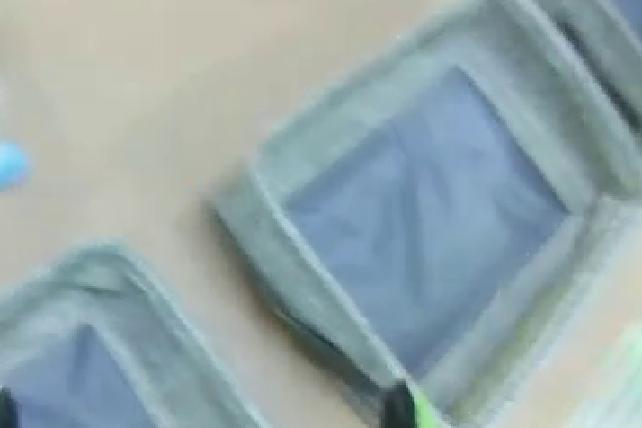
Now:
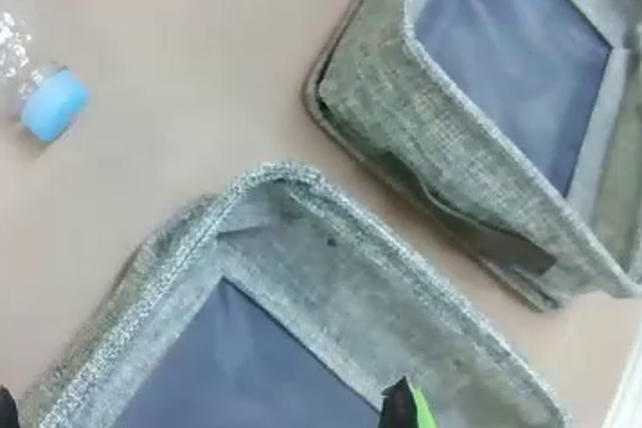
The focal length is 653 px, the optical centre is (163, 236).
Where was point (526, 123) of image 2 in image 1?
[430, 267]
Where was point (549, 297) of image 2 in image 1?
hidden
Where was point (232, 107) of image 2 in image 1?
[145, 198]
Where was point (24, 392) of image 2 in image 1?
out of view
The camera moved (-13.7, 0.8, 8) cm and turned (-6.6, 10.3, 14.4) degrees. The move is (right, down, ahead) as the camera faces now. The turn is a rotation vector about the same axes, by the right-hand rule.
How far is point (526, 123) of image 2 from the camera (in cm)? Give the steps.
Same point in image 1: (430, 267)
Lens distortion: too large to triangulate
Depth ≈ 38.2 cm
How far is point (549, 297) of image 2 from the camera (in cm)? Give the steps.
Same point in image 1: hidden, so can't triangulate
Depth ≈ 35.5 cm
